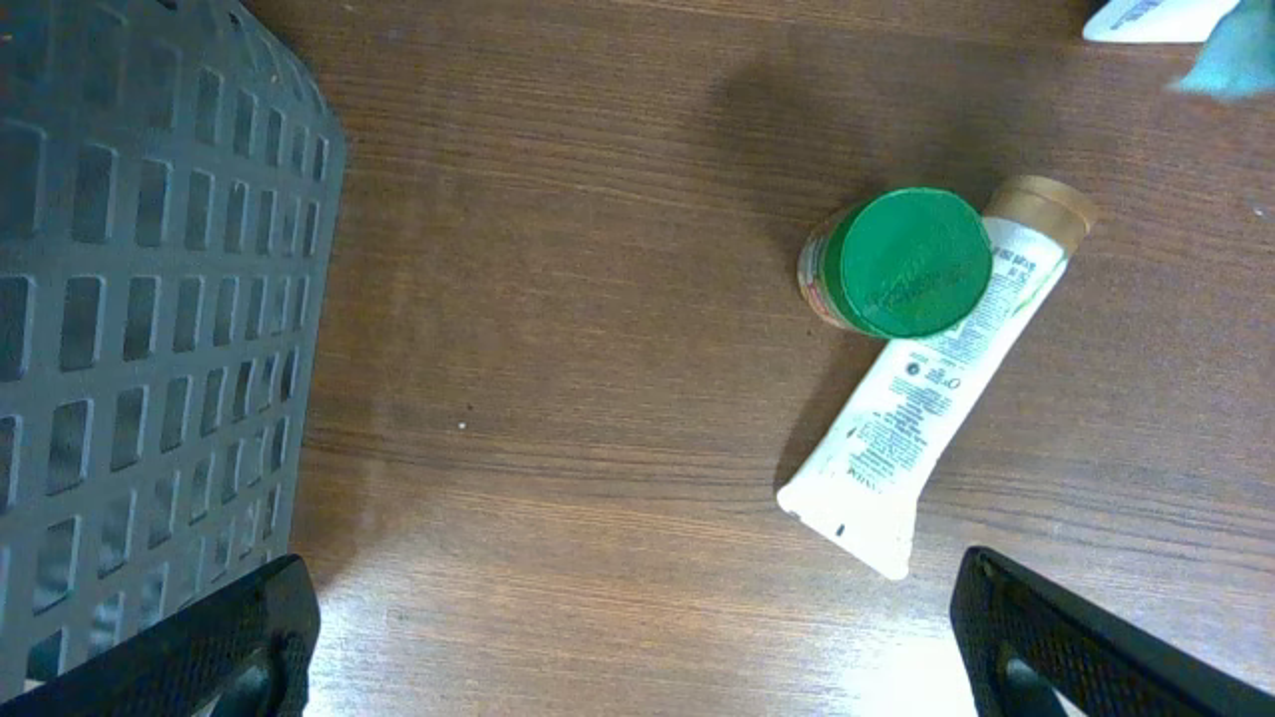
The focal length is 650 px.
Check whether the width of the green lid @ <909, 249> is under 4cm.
no
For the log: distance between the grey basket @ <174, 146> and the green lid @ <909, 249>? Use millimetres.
The distance is about 277mm.
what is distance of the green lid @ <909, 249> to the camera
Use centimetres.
Close to 27.6cm.
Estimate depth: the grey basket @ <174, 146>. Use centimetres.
I'd say 20.9cm.
